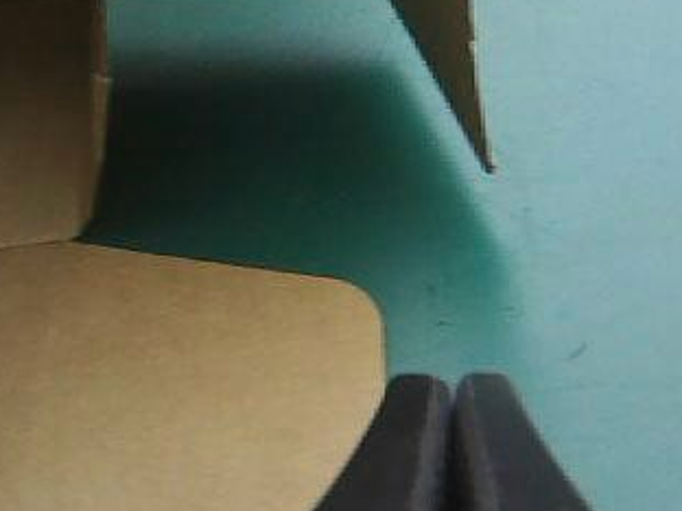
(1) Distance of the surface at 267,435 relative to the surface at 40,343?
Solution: 7.2 cm.
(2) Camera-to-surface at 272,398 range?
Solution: 30.1 cm.
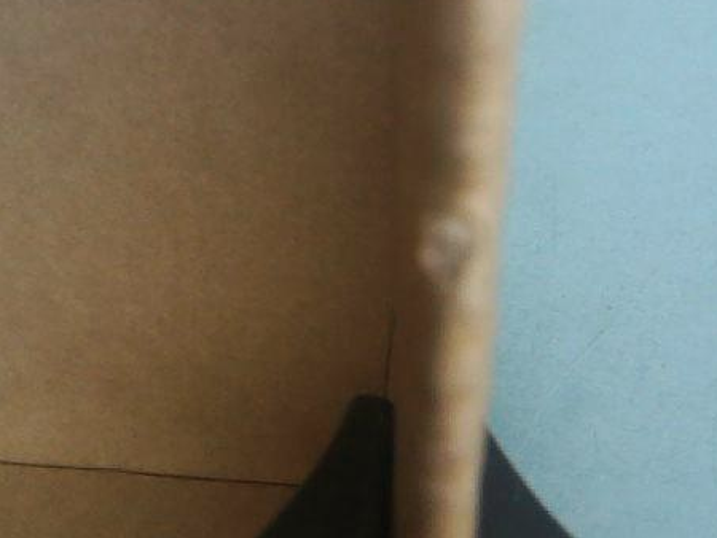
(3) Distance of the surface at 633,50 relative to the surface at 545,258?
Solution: 9.9 cm.
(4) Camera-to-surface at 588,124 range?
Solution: 33.0 cm.
